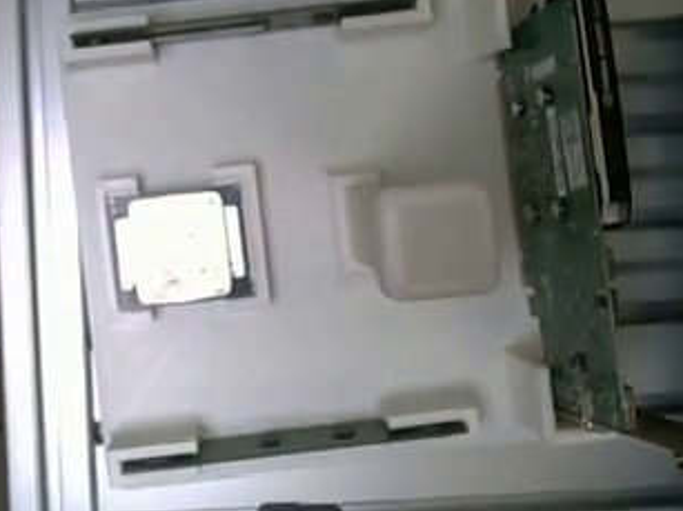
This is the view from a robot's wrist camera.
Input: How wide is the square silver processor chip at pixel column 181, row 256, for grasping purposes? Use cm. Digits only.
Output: 5.1
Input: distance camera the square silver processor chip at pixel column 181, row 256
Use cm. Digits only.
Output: 34.8
